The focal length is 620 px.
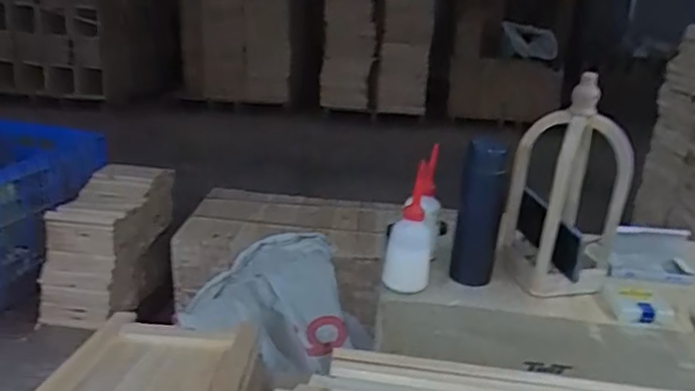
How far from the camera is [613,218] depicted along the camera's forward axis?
869 mm

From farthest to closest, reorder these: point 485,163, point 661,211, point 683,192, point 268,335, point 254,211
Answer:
point 254,211, point 661,211, point 683,192, point 268,335, point 485,163

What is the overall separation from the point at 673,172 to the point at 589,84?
3.745 ft

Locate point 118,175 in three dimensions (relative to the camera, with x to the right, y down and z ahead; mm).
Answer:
(-762, -65, 2049)

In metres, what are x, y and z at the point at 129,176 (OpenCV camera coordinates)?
(-0.722, -0.061, 2.041)

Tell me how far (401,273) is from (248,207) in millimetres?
1208

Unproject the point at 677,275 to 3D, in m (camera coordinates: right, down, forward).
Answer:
(0.514, 0.124, 0.958)

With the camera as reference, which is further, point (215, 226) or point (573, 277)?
point (215, 226)

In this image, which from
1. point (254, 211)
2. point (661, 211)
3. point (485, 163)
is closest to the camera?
point (485, 163)

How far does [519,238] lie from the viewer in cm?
96.5

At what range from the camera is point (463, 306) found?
838 millimetres

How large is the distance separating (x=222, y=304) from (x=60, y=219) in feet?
2.59

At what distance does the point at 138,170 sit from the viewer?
205.5 cm

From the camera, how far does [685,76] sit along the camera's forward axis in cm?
166.9

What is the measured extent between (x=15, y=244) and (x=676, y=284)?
1867 mm

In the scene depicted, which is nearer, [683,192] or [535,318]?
[535,318]

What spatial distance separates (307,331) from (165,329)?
409mm

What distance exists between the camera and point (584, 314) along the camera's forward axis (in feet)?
2.75

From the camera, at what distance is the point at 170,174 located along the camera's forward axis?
2087 millimetres

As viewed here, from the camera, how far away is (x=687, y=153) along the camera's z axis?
1686 mm

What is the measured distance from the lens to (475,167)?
86.4cm

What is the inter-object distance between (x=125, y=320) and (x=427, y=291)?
16.65 inches

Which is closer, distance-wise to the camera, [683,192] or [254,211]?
[683,192]
